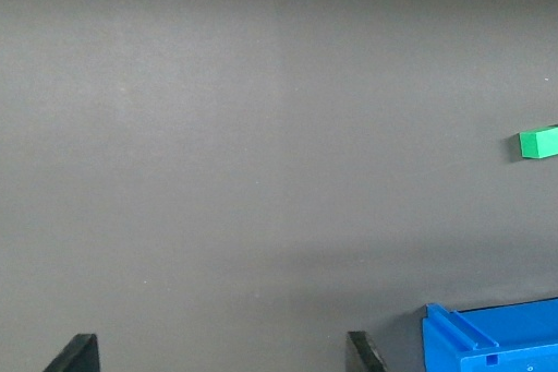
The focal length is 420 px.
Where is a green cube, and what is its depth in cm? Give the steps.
Location: (544, 142)
Edges: (540, 127), (544, 157)
Size in the image = sqrt((544 - 540)^2 + (157 - 127)^2) = 30 px
Real size ≈ 3.9 cm
Depth = focal length * real size / size in the image = 420 * 3.9 / 30 = 54.6 cm
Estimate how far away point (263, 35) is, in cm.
56.1
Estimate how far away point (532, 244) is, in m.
0.61
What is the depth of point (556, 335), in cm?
50.4
